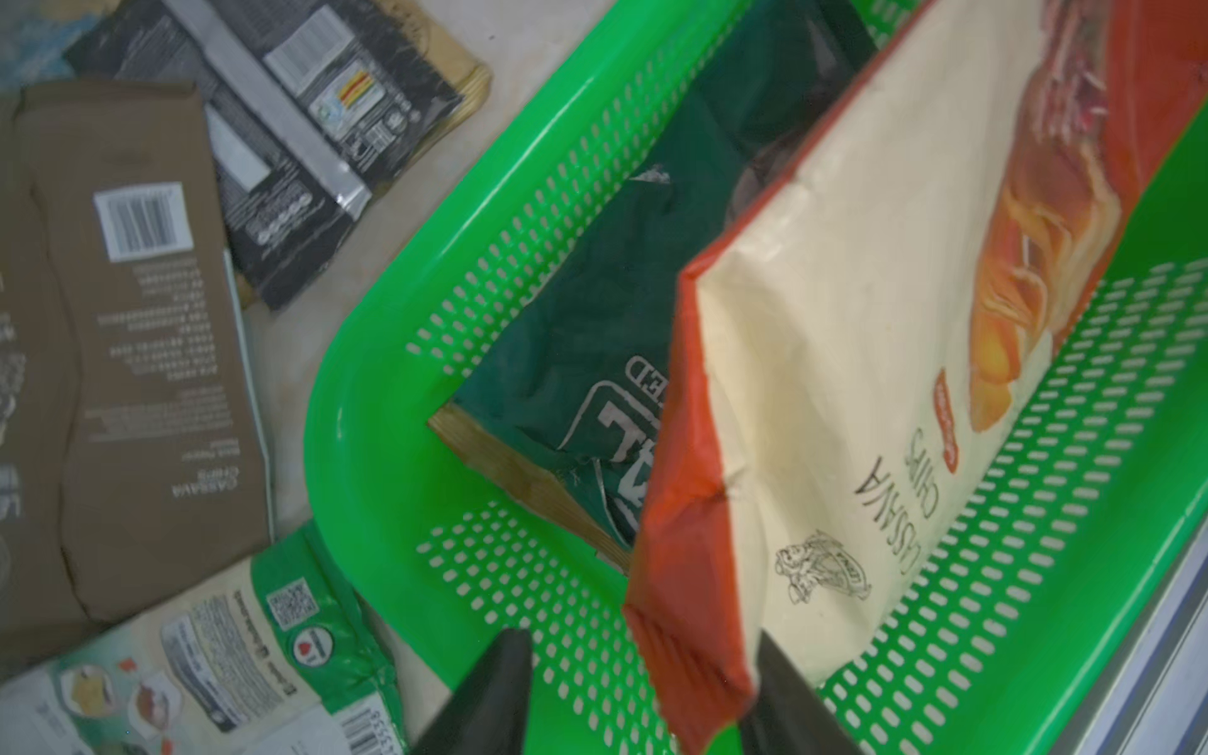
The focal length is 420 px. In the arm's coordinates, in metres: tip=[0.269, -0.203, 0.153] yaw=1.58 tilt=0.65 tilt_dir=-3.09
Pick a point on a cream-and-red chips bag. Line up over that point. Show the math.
Cream-and-red chips bag: pixel (878, 310)
Spot straight below the gripper: (623, 556)
Error right in the picture ≈ 0.064 m
Error up in the picture ≈ 0.070 m
Picture right, in the arm's axes = (cos(yaw), sin(yaw)) = (cos(1.58), sin(1.58)) = (-0.009, 1.000)
Picture up, in the arm's axes = (-sin(yaw), cos(yaw)) = (-1.000, -0.009)
Move = error right × picture right + error up × picture up = 0.064 × (-0.009, 1.000) + 0.070 × (-1.000, -0.009) = (-0.071, 0.063) m
Goal = tip + move = (0.269, -0.203) + (-0.071, 0.063) = (0.198, -0.140) m
Length of the move = √((-0.071)² + 0.063²) = 0.095 m
Lined up before moving (within 0.02 m)? 0.095 ≥ 0.02, so no
